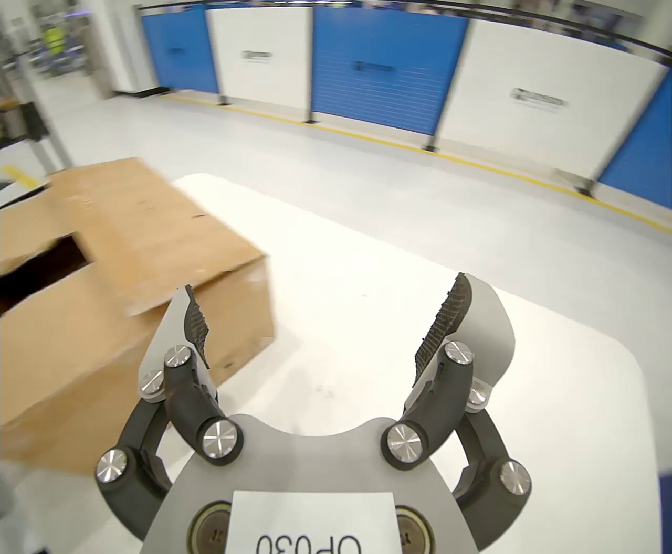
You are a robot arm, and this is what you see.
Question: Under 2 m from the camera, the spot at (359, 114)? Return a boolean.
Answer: false

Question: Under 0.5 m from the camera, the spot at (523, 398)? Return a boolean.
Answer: true

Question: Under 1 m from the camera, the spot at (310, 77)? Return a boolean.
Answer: false

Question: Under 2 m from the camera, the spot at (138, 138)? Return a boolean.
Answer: false

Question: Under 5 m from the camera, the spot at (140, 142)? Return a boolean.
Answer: true

